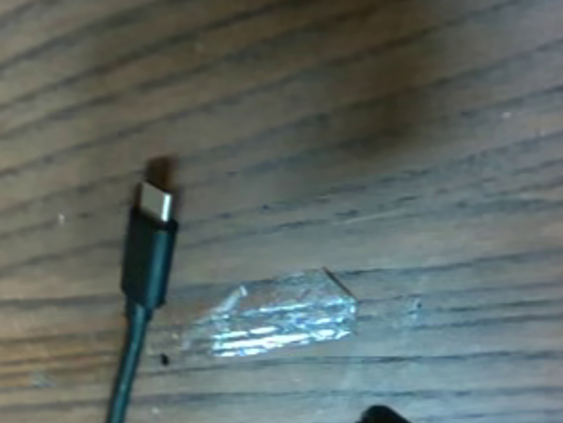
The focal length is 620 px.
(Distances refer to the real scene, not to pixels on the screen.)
(1) Distance of the point at [42, 208] relative to the point at [196, 94]?
Solution: approximately 4.5 cm
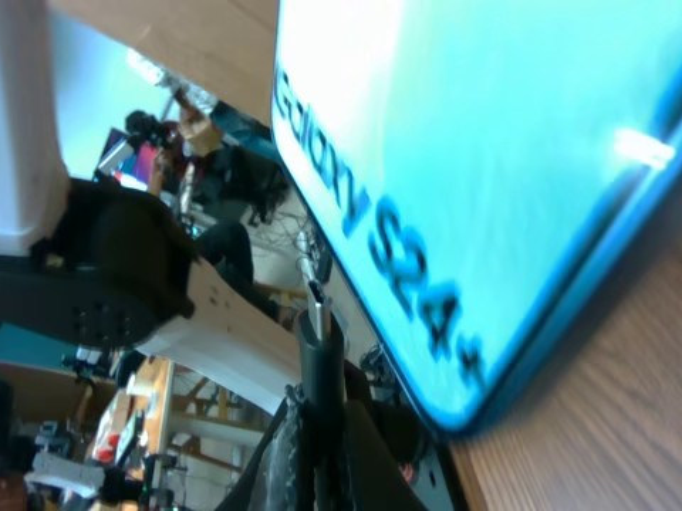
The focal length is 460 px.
(2) Distance of the point at [4, 26] relative to the point at [337, 423]?
Solution: approximately 21.5 cm
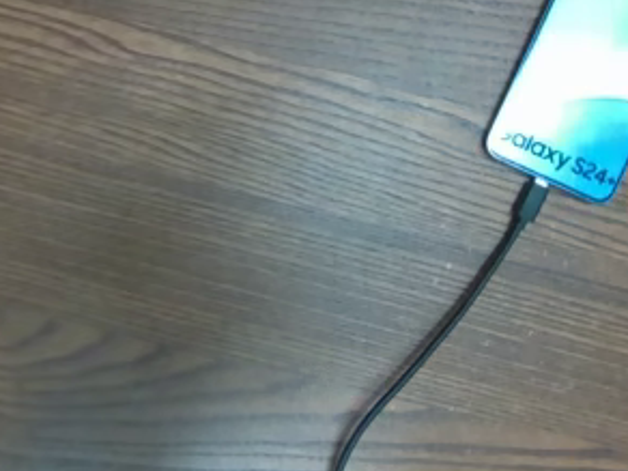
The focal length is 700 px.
(3) Distance of the point at [246, 52] relative to the point at [308, 26]?
Solution: approximately 3.5 cm
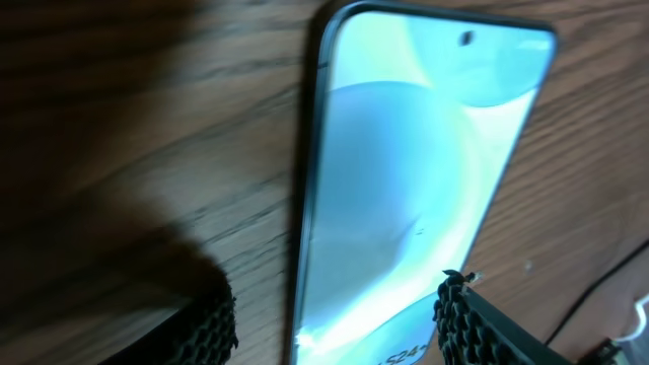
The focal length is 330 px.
(4) Distance of the point at [516, 136] relative to the point at [373, 330]?
Solution: approximately 8.7 cm
